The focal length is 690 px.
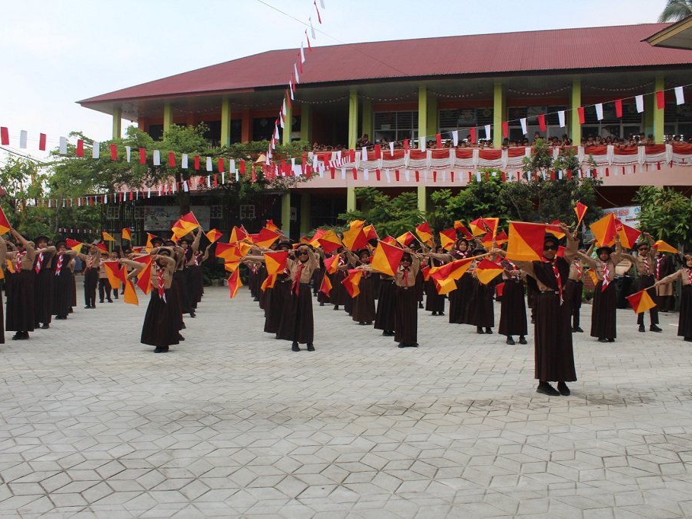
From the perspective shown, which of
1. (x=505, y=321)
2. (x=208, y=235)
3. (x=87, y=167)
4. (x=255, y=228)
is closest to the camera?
(x=505, y=321)

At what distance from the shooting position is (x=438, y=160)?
25889 millimetres

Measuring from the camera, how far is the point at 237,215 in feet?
99.0

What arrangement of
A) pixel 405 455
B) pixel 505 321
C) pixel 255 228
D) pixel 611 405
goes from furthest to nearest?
1. pixel 255 228
2. pixel 505 321
3. pixel 611 405
4. pixel 405 455

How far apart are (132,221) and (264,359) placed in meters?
22.8

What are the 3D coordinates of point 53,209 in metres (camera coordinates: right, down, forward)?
(-14.61, -2.49, 34.72)

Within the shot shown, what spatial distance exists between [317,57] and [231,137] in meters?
5.73

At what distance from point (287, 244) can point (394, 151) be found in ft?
46.8

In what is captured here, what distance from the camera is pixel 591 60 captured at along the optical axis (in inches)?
1061

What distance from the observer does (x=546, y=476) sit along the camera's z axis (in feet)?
16.0

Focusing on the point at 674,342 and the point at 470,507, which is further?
the point at 674,342

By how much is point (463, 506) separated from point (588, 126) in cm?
2714

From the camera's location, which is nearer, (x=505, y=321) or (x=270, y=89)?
(x=505, y=321)

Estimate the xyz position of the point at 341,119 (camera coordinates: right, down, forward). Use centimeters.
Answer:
(-23, -708, 3501)

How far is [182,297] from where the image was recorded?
16.0m

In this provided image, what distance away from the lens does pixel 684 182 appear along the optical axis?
24.9 m

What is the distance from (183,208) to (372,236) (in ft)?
51.3

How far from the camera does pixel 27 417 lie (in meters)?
6.48

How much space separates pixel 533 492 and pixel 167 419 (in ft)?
11.3

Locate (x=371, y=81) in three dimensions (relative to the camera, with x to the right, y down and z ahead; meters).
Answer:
(1.02, -7.19, 27.91)

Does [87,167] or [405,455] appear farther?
[87,167]

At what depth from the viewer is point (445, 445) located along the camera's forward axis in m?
5.61

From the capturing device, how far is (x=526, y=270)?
7.69 m
